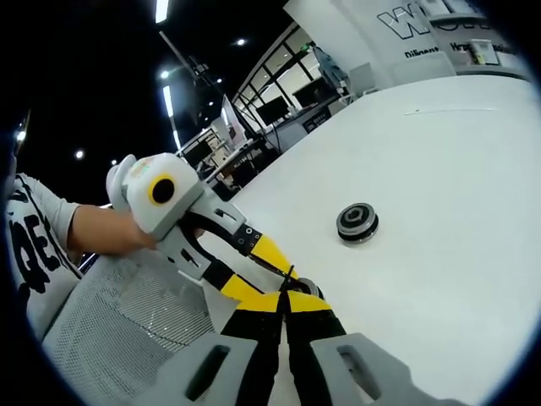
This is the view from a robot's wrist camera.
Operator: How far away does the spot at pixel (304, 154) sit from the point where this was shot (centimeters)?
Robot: 50.8 cm
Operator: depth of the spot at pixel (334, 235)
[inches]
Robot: 7.4 in
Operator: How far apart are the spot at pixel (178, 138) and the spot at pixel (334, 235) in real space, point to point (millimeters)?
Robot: 5233 mm
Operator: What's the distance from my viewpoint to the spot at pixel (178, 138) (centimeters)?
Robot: 413.9 cm
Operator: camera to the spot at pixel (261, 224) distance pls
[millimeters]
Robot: 316 mm
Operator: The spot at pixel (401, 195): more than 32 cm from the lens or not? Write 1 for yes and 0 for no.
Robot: 0
